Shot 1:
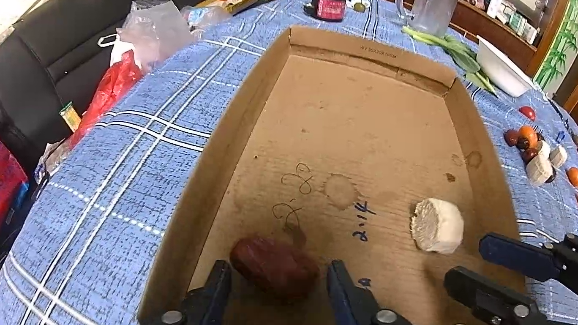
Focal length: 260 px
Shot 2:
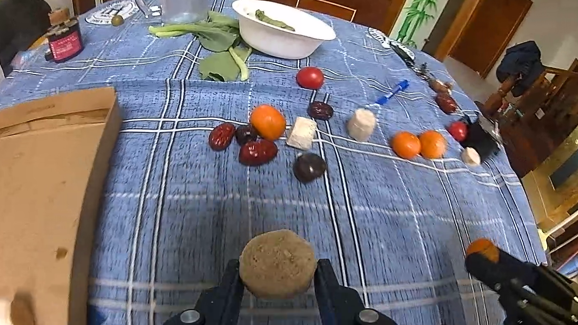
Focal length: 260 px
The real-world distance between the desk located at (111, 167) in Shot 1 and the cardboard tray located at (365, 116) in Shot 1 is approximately twenty-one centimetres.
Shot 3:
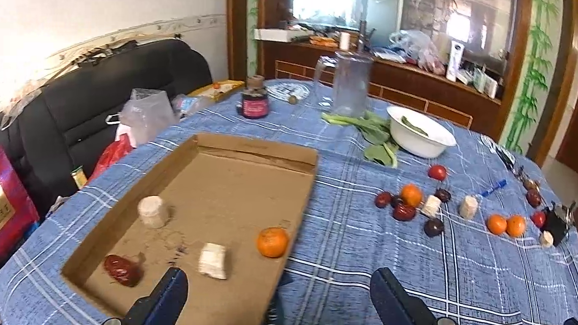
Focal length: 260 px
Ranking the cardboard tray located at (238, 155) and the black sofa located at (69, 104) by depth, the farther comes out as the black sofa.
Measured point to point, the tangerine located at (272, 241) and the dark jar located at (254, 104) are thirty-six centimetres apart.
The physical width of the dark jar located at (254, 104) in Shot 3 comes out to six centimetres.
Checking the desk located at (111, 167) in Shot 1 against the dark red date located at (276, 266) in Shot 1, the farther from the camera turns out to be the desk.
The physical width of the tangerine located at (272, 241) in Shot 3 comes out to three centimetres.
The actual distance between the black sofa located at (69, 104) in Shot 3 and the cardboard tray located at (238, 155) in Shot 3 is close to ninety-six centimetres.
